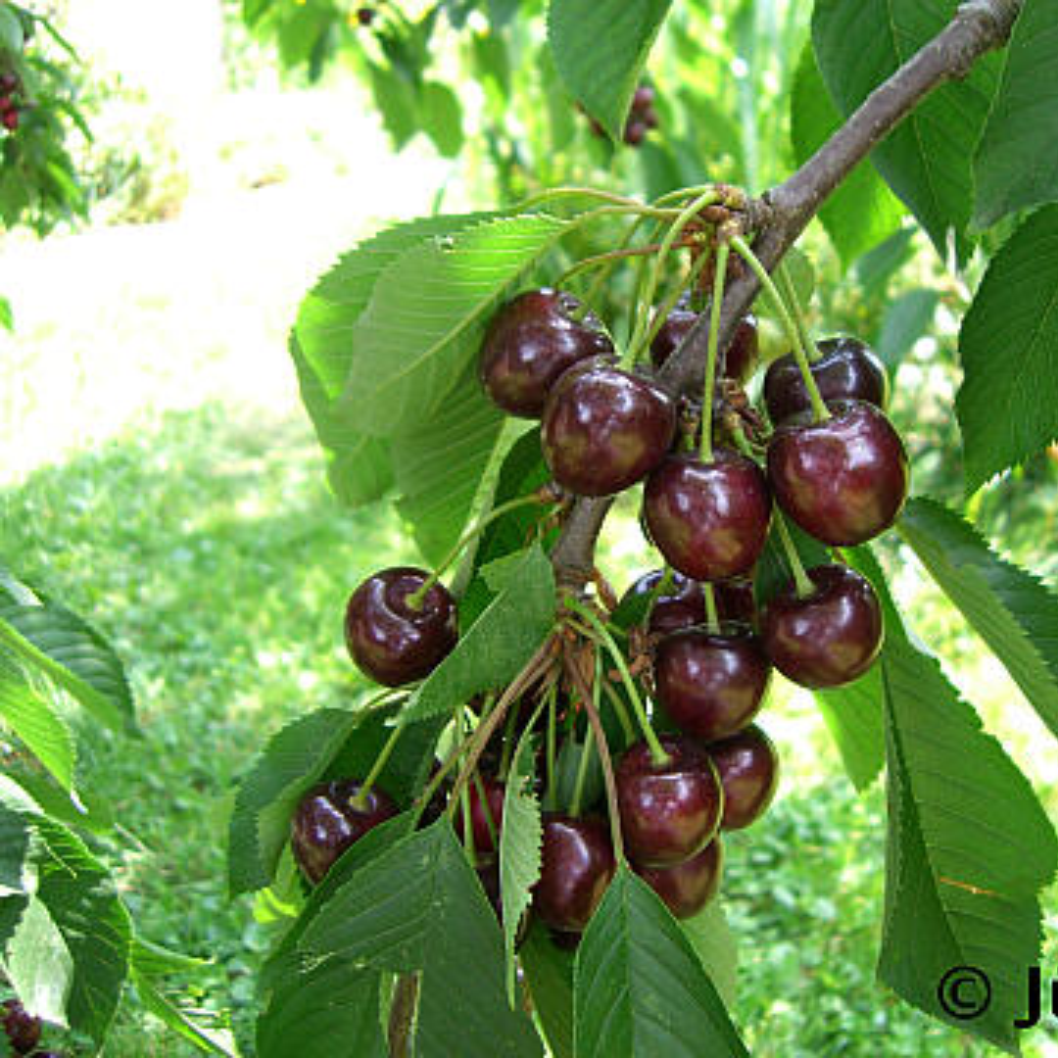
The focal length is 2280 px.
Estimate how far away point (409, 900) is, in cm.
41.3
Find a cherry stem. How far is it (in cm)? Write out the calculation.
Position in the image: (712, 357)
Opposite edges: (703, 459), (721, 245)
Apparent span = √((721 − 703)² + (459 − 245)²) = 215 px
Physical span ≈ 3.9 cm
Distance from the camera = focal length × physical span ÷ apparent span = 2280 × 3.9 ÷ 215 = 41.4 cm
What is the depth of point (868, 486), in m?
0.41
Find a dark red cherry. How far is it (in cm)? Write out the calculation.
Position in the image: (841, 474)
Opposite edges: (768, 454), (903, 489)
Apparent span = √((903 − 768)² + (489 − 454)²) = 139 px
Physical span ≈ 2.5 cm
Distance from the camera = focal length × physical span ÷ apparent span = 2280 × 2.5 ÷ 139 = 41.0 cm
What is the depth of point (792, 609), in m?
0.43
